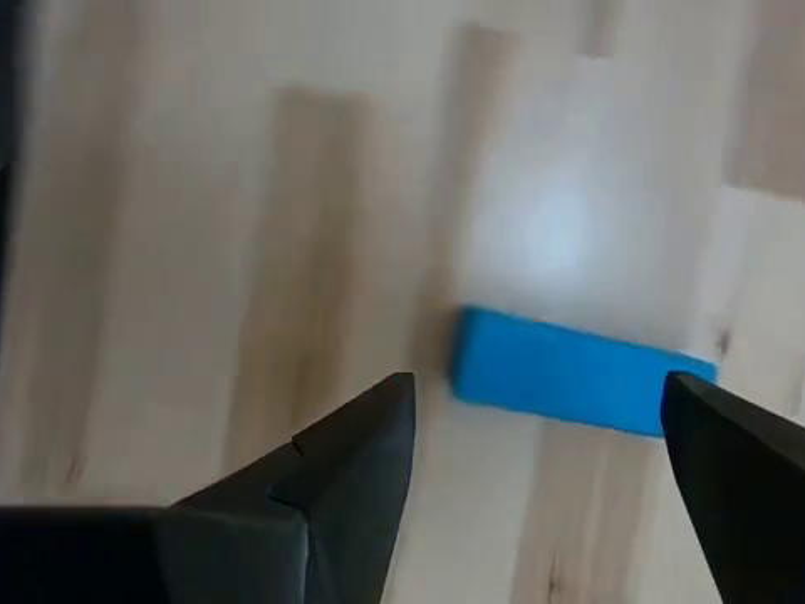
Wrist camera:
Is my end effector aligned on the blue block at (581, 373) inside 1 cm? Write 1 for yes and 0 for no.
0

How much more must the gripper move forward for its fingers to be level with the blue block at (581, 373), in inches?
1.6 in

